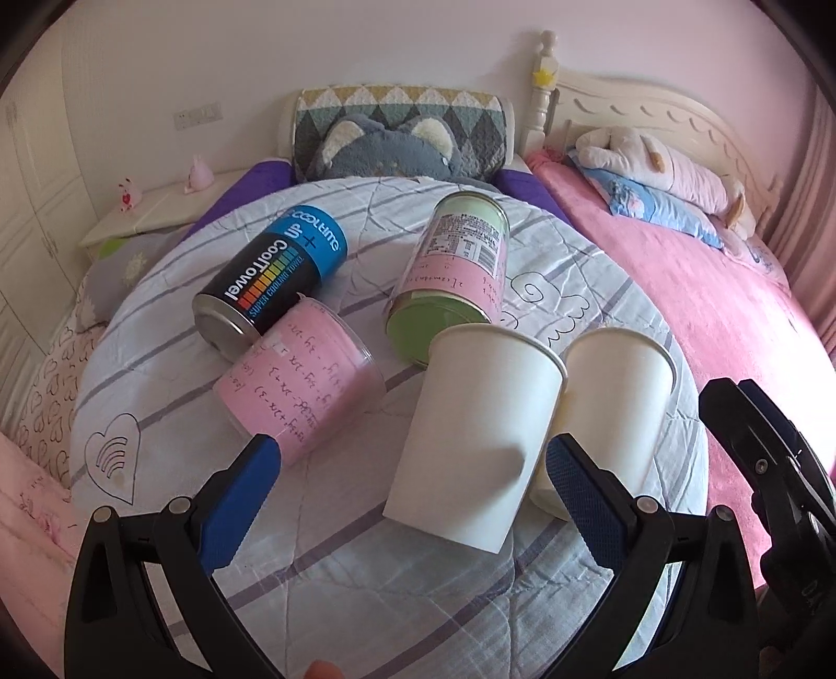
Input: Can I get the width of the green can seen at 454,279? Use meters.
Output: It measures about 0.060 m.
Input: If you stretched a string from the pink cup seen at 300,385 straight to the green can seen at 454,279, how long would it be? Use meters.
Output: Roughly 0.094 m in a straight line.
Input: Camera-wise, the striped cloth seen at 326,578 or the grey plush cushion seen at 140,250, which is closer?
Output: The striped cloth is the nearer one.
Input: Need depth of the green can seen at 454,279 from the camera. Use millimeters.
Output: Around 166 mm.
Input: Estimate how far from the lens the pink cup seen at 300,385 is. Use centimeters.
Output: It's about 13.6 cm away.
